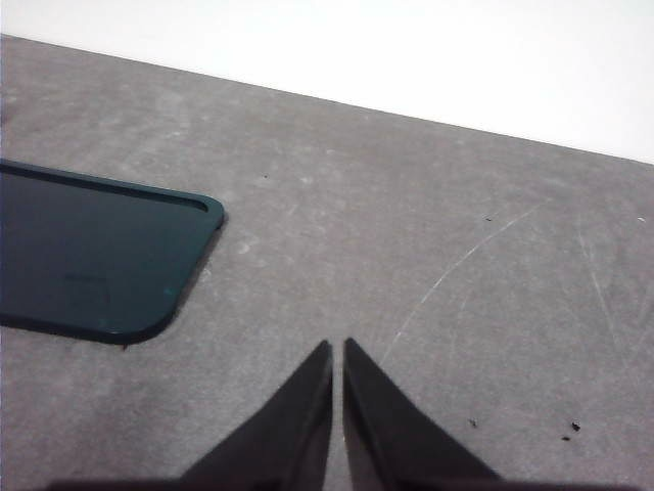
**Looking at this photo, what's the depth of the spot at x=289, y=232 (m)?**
0.378 metres

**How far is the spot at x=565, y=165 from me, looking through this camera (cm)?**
63.8 centimetres

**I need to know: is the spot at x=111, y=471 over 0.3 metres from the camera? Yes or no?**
no

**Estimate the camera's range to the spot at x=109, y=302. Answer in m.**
0.274 metres

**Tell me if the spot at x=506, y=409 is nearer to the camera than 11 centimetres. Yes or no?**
no

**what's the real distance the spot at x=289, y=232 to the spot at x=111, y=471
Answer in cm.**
21.7 centimetres

